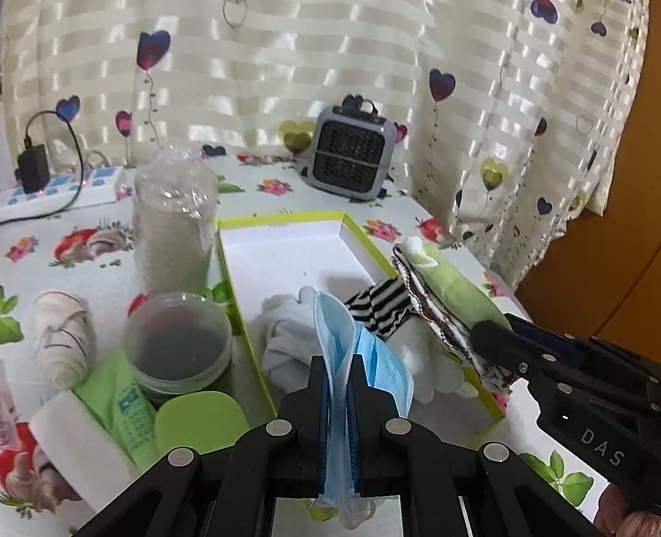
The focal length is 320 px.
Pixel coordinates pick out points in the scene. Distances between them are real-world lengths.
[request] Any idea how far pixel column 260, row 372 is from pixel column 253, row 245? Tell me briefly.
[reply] Looks like 18.0 cm.
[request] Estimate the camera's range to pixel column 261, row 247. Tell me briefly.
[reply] I'd say 33.9 cm.
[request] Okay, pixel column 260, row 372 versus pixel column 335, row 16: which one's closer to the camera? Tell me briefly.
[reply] That's pixel column 260, row 372.
